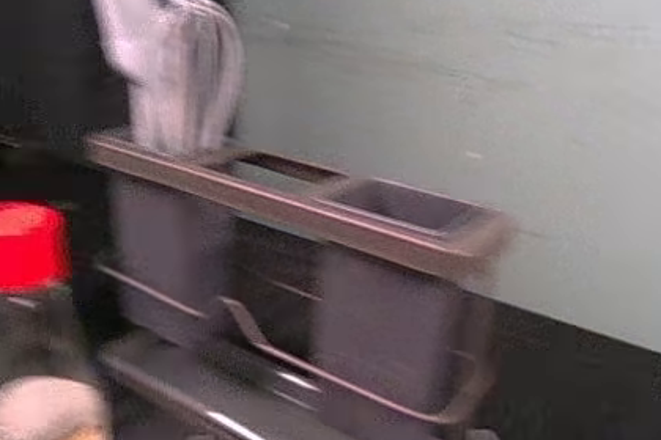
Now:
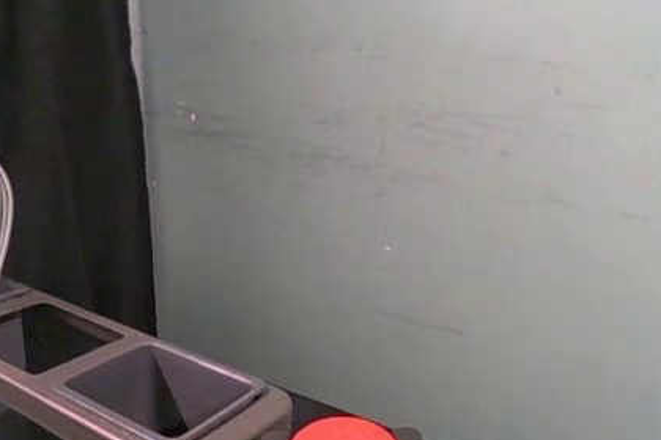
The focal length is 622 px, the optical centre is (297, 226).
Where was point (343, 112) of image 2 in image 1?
[436, 20]
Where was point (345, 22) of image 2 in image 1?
out of view
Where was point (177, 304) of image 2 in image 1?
hidden
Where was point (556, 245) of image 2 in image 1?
[640, 151]
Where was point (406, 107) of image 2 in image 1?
[501, 15]
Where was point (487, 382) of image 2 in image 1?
[558, 281]
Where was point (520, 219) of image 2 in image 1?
[606, 126]
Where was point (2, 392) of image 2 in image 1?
[266, 207]
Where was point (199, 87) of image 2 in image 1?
out of view
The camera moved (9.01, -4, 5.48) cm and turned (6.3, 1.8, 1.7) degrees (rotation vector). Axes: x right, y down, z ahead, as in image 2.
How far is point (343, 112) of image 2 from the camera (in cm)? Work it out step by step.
Same point in image 1: (436, 20)
Lens distortion: small
With the camera's turn undone = (436, 20) rotated by (-6.3, -1.8, -1.7) degrees = (407, 91)
Parallax in x = 407 − 343 = 64 px
Pixels from centre = 407 − 297 = 110 px
Depth = (focal length × move right − pixels from centre × move ahead) / parallax = (622 × 9.01 − 110 × 5.48) / 64 = (5604.22 − 602.8) / 64 = 5001.42 / 64 = 78.1 cm
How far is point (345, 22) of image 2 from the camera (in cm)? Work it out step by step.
Same point in image 1: out of view, so can't triangulate
Estimated depth ≈ 74.8 cm
